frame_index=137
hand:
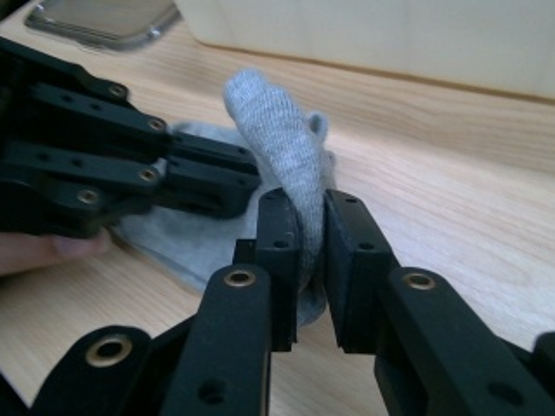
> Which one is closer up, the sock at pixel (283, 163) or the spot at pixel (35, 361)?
the sock at pixel (283, 163)
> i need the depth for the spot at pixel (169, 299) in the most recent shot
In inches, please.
around 6.3 in
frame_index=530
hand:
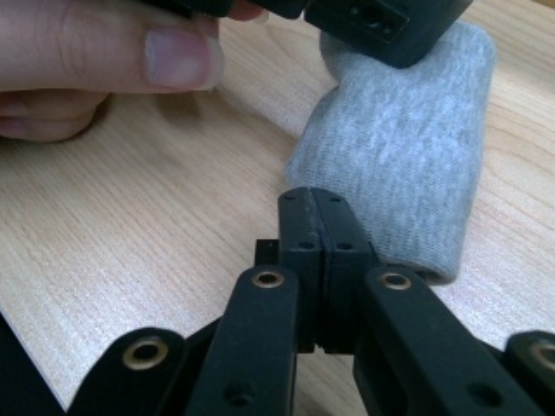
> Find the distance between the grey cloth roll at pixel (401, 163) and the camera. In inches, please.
around 3.7 in
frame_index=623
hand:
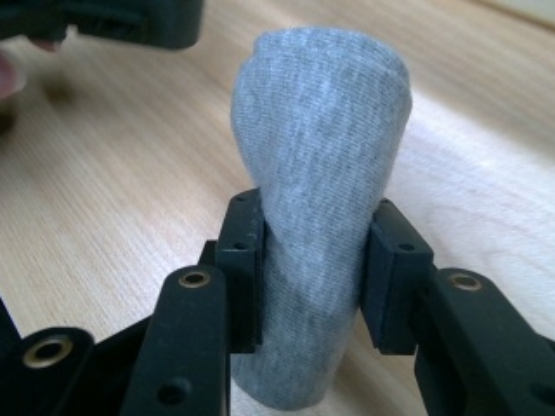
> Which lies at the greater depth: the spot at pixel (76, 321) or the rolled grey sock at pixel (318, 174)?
the spot at pixel (76, 321)
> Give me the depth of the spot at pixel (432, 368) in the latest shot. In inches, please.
around 2.7 in
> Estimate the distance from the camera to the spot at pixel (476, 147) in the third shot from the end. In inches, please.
around 6.4 in
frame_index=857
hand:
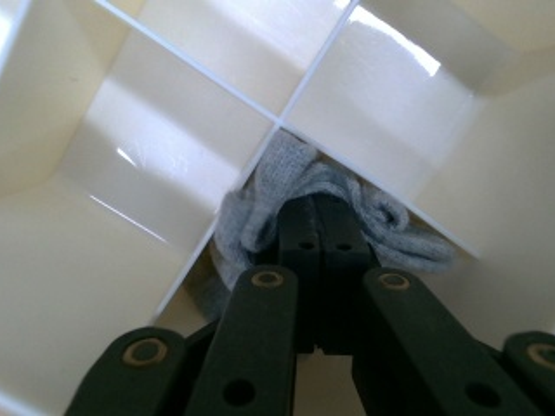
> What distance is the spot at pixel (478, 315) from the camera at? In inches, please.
around 3.2 in
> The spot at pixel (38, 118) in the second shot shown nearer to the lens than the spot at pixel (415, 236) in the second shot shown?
nope
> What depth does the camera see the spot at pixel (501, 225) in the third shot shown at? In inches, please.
around 4.6 in
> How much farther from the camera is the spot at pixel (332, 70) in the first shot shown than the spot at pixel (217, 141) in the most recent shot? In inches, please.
3.4 in
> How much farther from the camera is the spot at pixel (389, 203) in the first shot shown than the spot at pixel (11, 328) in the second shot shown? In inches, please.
2.0 in
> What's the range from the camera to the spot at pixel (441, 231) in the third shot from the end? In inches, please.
around 3.5 in
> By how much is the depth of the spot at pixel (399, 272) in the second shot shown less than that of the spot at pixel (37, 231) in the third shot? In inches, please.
3.6 in
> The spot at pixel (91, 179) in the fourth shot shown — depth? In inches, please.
around 5.2 in
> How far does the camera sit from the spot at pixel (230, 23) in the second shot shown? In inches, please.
around 6.4 in
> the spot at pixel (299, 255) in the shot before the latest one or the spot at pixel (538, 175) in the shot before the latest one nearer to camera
the spot at pixel (299, 255) in the shot before the latest one
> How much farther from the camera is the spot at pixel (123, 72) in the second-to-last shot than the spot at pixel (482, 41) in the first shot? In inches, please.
1.1 in
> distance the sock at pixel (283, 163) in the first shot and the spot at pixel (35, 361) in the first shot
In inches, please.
around 5.7 in
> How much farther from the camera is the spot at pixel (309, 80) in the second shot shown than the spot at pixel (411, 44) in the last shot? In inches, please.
0.8 in
